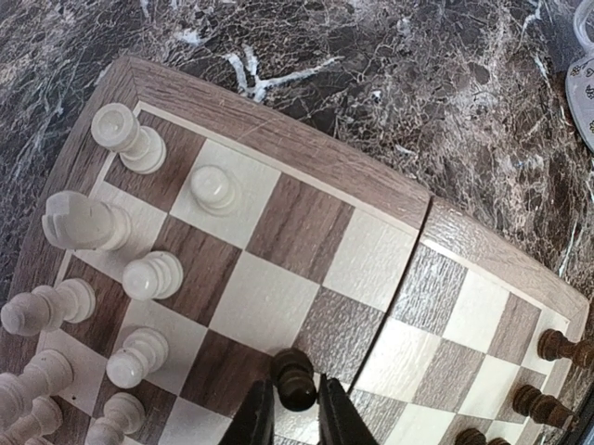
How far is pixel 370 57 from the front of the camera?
148mm

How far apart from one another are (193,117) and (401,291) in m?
0.10

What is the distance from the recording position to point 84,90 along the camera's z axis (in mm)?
130

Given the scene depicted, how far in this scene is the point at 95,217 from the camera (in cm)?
8.1

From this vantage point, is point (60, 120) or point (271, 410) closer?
point (271, 410)

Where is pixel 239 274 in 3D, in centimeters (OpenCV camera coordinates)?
(-1.7, 1.8, 10.8)

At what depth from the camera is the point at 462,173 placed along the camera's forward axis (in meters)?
0.15

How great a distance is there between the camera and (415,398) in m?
0.11

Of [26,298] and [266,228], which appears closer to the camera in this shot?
[26,298]

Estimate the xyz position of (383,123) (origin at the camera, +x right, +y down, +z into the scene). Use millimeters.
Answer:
(46, -49, 146)

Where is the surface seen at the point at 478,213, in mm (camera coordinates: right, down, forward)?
(101, -5, 149)

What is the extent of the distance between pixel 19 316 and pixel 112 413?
0.05 meters

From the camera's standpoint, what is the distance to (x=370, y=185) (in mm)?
115

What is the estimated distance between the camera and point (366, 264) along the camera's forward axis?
113 mm

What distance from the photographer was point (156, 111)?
4.29 inches

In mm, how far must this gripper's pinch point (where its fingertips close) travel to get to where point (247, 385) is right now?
22

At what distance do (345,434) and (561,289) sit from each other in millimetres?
150

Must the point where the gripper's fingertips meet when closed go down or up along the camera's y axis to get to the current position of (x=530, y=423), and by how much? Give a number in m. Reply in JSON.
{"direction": "down", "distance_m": 0.060}

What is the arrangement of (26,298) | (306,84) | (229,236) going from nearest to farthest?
(26,298), (229,236), (306,84)

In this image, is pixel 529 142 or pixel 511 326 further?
pixel 529 142

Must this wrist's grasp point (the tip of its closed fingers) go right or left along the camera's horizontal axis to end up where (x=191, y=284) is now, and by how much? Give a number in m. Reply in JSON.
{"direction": "left", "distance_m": 0.036}

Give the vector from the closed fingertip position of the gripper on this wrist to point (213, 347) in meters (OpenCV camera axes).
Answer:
(-0.029, -0.010, 0.013)

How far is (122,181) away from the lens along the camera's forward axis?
0.348 ft

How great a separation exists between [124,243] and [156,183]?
2.4cm

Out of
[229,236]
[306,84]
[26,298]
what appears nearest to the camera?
[26,298]

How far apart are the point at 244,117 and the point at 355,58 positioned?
7.7 centimetres

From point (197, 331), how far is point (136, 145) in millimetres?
66
